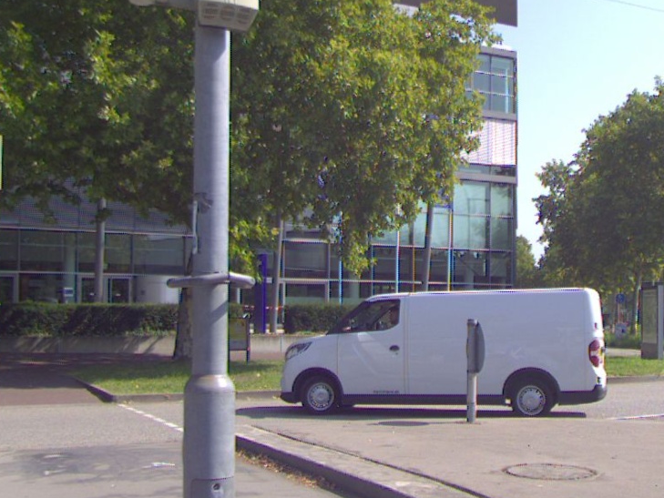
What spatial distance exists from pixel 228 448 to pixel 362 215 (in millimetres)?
13050

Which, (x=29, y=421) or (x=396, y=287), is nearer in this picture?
(x=29, y=421)

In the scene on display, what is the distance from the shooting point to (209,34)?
2812 mm

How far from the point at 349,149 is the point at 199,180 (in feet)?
68.0

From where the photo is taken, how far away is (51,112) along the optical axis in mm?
19556

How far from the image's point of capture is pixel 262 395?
16263 mm

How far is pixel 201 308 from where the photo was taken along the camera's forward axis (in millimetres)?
2807

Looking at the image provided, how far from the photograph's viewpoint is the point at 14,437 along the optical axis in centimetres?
1056

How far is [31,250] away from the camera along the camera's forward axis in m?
48.5

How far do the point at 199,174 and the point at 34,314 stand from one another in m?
29.0

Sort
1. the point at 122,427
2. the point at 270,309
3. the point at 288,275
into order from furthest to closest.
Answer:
the point at 288,275 > the point at 270,309 > the point at 122,427

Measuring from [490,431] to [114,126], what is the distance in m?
12.0

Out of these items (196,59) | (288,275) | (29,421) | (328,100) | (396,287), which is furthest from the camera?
(288,275)

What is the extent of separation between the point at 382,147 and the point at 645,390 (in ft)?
26.8

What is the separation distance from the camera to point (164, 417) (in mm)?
12484

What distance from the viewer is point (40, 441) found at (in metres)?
9.95

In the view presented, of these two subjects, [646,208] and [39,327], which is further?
[646,208]

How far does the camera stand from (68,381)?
1863 cm

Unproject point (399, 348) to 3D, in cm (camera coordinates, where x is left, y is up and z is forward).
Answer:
(-104, -145, 1354)

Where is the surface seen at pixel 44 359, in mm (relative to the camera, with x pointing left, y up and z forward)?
(7659, -2859, 24332)

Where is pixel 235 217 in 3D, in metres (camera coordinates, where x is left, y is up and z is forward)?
(2.04, 0.64, 19.30)

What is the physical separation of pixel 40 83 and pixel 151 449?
11.5 m

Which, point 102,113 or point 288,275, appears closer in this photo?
point 102,113
